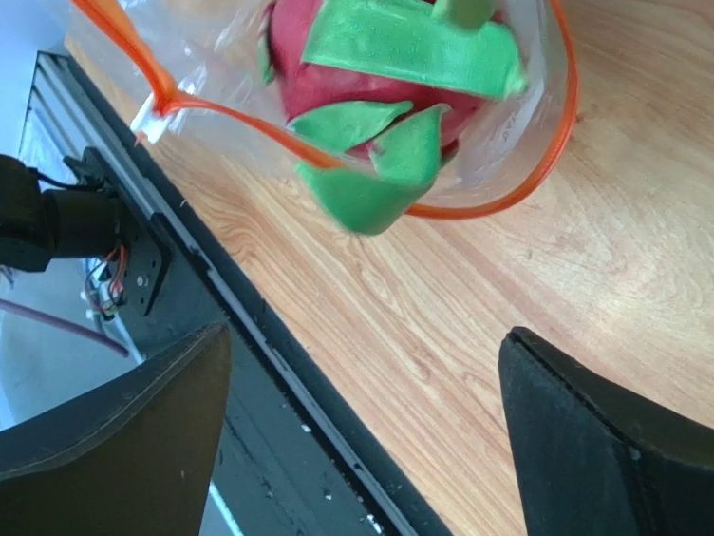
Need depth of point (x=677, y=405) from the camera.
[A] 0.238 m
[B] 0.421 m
[A]
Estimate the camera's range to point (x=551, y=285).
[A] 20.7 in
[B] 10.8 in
[B]
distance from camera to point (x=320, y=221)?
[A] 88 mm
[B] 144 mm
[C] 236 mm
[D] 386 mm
[D]
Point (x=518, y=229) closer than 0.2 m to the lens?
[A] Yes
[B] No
[B]
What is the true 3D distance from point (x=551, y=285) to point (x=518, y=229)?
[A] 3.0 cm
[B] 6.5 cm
[A]
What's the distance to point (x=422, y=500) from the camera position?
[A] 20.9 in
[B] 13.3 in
[B]
